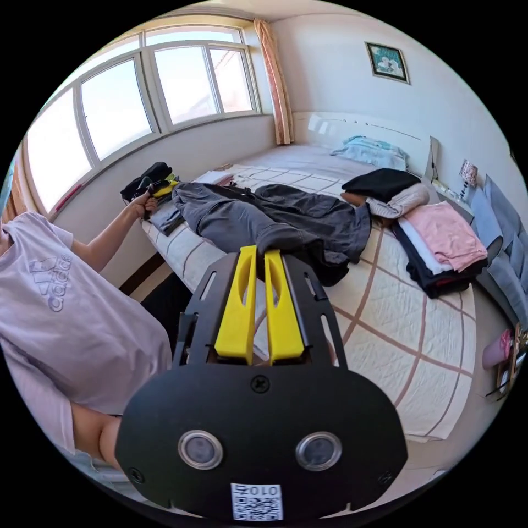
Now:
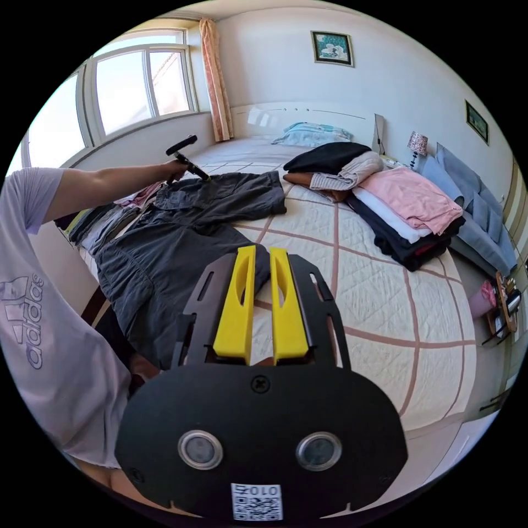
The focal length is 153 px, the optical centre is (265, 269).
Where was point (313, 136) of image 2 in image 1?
[370, 153]
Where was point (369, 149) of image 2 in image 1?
[418, 181]
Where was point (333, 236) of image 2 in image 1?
[374, 256]
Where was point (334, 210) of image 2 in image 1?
[380, 234]
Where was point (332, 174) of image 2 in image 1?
[382, 202]
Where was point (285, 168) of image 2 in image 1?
[343, 187]
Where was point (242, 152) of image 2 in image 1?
[303, 160]
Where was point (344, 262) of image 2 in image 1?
[378, 279]
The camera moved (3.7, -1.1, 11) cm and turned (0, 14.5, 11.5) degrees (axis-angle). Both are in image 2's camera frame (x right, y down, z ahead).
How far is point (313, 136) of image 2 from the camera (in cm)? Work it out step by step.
Same point in image 1: (370, 153)
Lens distortion: too large to triangulate
Depth ≈ 114.9 cm
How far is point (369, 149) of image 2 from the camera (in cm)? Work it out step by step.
Same point in image 1: (418, 181)
Lens distortion: too large to triangulate
Depth ≈ 41.1 cm
